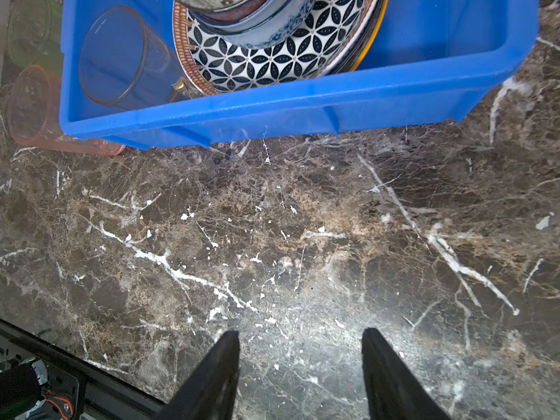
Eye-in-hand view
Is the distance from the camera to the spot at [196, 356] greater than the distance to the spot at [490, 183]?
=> yes
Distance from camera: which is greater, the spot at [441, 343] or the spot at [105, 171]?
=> spot at [105, 171]
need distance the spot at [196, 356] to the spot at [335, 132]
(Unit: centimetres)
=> 28.6
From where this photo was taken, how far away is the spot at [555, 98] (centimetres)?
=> 16.0
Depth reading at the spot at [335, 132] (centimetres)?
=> 20.9
